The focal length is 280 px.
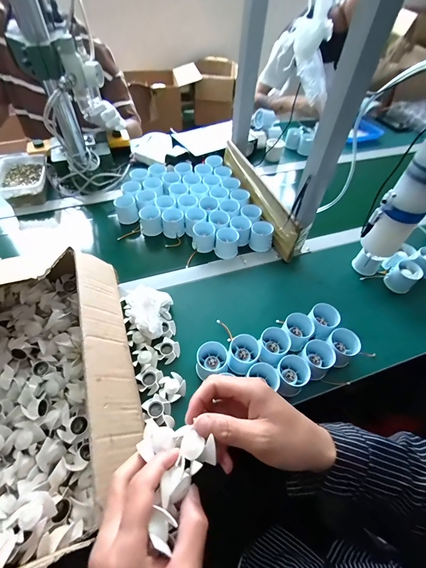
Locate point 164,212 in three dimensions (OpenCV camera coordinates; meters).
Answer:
(-0.121, -0.177, 0.690)

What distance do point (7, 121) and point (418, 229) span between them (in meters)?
1.503

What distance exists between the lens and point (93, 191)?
80.2 centimetres

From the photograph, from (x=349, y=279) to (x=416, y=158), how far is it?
33.5cm

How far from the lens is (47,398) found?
424mm

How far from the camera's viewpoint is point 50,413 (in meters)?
0.405

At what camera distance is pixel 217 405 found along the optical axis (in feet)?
1.015

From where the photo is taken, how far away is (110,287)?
1.675 feet

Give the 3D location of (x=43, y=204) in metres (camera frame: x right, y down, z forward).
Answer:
(-0.475, -0.221, 0.777)

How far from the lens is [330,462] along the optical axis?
26.6 cm

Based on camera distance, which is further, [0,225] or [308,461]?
[0,225]

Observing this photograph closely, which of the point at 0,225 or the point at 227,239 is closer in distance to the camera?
the point at 227,239

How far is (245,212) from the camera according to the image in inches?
27.60

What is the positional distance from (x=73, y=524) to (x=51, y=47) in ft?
2.668

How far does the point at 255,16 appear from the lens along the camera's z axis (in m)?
0.581

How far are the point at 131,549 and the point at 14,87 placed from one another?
4.673ft

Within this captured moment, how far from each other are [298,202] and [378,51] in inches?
9.60

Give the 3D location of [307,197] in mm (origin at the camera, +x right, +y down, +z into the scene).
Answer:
(187, -172, 552)

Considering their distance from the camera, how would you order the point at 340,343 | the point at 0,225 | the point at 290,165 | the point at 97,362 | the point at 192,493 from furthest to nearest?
the point at 290,165, the point at 0,225, the point at 340,343, the point at 97,362, the point at 192,493

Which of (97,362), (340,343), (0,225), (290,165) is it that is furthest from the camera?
(290,165)

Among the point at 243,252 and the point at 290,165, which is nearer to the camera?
the point at 243,252

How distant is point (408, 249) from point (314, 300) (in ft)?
0.832

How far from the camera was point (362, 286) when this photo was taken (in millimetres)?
644
